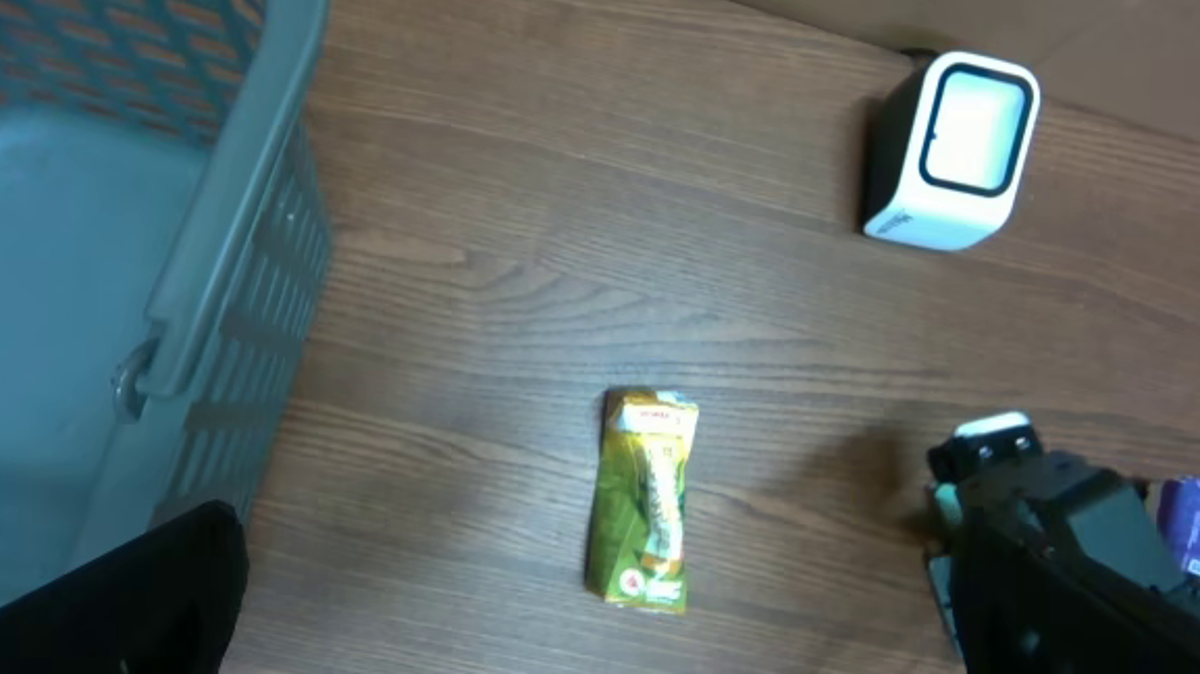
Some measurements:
Answer down or up: on screen, which way is the small white barcode scanner located at (951, 130) from the wipes packet located at (637, 537)? Answer: Up
Would the small white barcode scanner located at (951, 130) be too wide for fingers opened to 200 millimeters? Yes or no? Answer: No
Which way does the small white barcode scanner located at (951, 130) need to move, left or right, to be horizontally centred in the photo? Answer: Left
What should the robot do to move the grey plastic shopping basket located at (123, 238) to where the wipes packet located at (637, 537) is? Give the distances along the camera's left/right, up/down and forward/back. (Unit: millimetres) Answer: 324 millimeters right, 186 millimeters down, 4 millimeters back
